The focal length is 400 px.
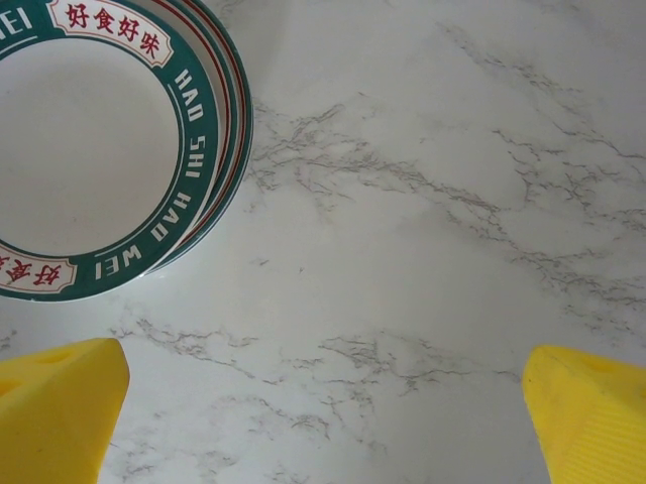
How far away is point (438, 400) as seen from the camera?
256 mm

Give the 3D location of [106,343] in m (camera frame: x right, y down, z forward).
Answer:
(-0.048, 0.023, 0.088)

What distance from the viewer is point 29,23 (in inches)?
9.10

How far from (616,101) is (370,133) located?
0.554 feet

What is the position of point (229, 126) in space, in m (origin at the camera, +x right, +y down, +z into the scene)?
(-0.054, -0.066, 0.230)

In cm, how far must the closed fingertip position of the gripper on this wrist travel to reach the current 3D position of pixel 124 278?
16.1

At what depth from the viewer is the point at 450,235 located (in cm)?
26.2

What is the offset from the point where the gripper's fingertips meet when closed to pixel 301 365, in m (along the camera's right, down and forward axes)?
(-0.014, 0.052, 0.162)

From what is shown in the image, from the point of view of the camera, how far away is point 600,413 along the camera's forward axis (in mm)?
70

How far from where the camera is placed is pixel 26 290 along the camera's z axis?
8.37 inches

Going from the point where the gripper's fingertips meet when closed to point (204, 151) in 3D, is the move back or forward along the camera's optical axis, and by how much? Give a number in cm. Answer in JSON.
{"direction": "forward", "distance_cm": 12.9}

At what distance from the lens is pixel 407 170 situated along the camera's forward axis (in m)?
0.26

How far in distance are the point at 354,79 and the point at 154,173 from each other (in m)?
0.14

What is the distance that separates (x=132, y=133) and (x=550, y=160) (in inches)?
10.66

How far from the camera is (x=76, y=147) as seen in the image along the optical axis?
9.43 inches

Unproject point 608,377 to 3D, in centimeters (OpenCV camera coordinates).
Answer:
(5.4, 2.6, 7.4)

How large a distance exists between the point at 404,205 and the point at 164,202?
15.0 centimetres

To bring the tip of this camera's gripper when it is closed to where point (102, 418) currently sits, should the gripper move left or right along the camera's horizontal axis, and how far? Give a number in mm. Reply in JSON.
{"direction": "left", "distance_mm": 50}

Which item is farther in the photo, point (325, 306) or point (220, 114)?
point (325, 306)

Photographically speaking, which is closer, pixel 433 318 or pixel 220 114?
pixel 220 114

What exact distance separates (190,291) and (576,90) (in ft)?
0.96

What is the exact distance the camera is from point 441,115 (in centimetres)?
26.6

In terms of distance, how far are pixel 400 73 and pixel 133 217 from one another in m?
0.20

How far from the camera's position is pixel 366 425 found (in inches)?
10.06

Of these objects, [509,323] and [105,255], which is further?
[509,323]
